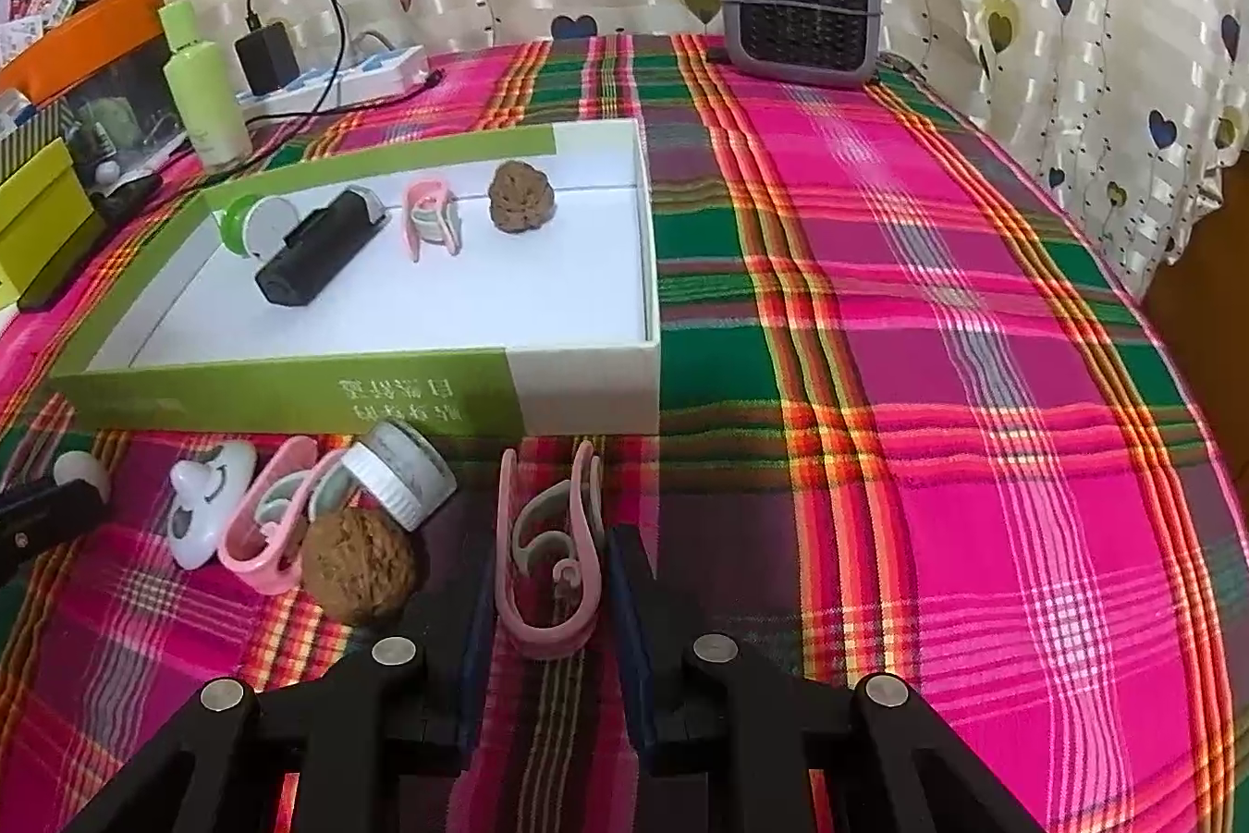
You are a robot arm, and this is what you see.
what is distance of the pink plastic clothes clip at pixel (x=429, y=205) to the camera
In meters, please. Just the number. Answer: 0.239
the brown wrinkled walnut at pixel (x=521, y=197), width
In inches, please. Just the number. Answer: 1.1
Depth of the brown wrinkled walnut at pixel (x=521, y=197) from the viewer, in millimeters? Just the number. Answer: 218
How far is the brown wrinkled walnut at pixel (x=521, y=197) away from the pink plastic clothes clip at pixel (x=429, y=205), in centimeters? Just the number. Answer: 4.7
